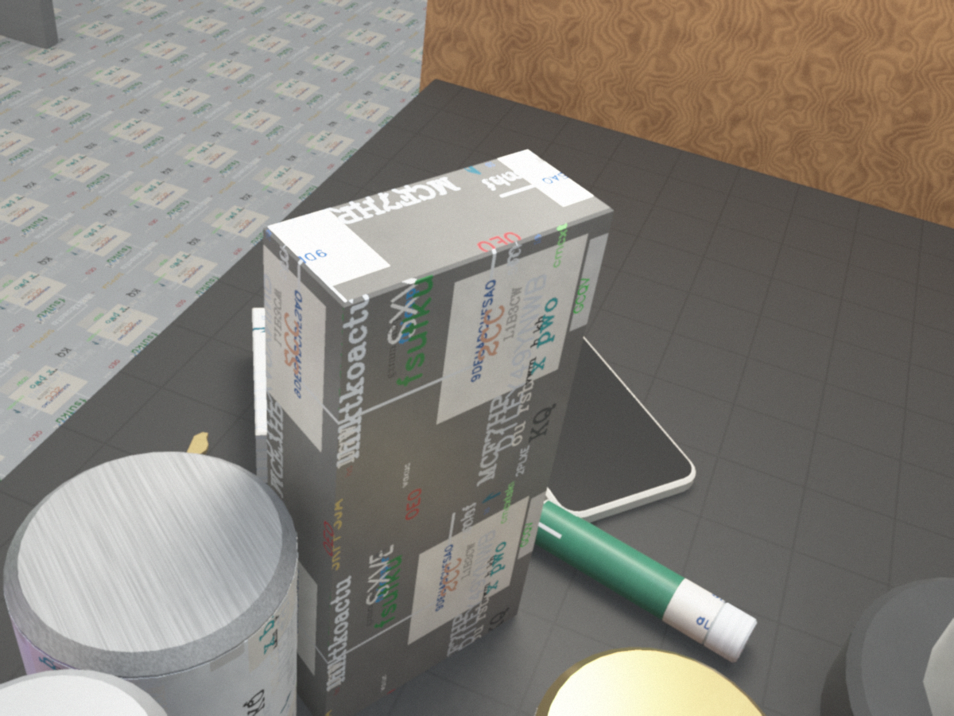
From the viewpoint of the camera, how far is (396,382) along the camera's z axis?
0.858 feet

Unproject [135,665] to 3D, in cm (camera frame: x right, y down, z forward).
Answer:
(-8.1, 7.3, 24.3)

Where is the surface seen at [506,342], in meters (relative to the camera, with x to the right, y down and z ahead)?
(0.008, -0.004, 0.283)

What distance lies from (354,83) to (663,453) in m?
1.837

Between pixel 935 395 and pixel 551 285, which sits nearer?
pixel 551 285

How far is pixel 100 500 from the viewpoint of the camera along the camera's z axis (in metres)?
0.277

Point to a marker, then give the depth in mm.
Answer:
[645, 581], 397 mm

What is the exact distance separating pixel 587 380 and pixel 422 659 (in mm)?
178

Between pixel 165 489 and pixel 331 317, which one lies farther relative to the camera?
pixel 165 489

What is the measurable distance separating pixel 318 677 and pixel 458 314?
14.5 cm

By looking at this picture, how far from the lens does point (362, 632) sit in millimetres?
327

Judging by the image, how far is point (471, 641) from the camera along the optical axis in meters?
0.384

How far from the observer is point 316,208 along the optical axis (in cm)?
59.9

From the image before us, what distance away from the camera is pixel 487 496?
327 mm

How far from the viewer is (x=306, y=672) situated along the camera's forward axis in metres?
0.344

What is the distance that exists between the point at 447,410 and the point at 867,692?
18.4cm

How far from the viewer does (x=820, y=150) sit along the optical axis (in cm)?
67.4

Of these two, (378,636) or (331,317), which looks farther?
(378,636)
